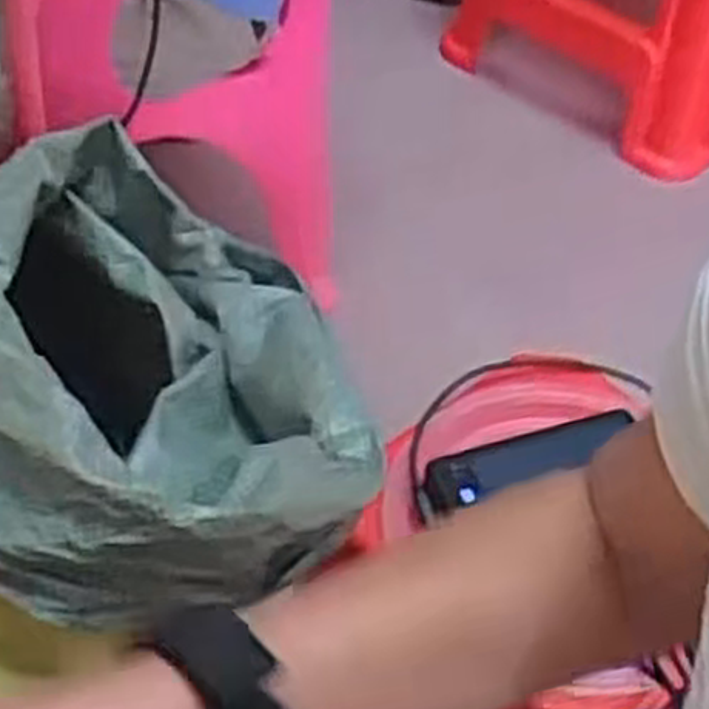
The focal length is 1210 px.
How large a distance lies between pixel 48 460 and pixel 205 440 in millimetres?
195

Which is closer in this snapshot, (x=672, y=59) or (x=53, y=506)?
(x=53, y=506)

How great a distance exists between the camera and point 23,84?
86.9 centimetres

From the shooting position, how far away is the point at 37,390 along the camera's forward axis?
58.8 centimetres

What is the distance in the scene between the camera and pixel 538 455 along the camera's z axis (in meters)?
0.801

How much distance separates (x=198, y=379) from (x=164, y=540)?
0.217 metres

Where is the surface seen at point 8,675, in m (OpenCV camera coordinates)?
(-0.181, 0.168, 0.629)

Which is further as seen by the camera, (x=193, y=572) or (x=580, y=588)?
(x=193, y=572)

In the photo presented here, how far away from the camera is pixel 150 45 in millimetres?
946

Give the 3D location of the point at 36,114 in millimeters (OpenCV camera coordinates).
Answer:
(-233, -175, 902)

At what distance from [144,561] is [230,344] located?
0.252m

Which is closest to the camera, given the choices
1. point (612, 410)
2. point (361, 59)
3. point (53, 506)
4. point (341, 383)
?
point (53, 506)

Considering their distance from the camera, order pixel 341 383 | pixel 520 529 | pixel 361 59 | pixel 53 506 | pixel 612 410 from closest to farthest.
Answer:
1. pixel 520 529
2. pixel 53 506
3. pixel 341 383
4. pixel 612 410
5. pixel 361 59

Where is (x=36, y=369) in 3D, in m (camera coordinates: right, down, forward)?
(-0.155, 0.007, 0.595)

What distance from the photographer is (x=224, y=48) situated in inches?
39.30

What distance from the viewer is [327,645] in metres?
0.350

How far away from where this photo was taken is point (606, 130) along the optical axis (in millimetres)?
1622

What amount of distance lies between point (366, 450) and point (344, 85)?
39.52 inches

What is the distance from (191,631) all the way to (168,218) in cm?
55.4

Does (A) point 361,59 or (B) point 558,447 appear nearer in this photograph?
(B) point 558,447

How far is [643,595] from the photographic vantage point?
1.247 feet

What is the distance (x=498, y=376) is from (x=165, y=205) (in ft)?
0.862

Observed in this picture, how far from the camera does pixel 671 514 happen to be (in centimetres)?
37.8
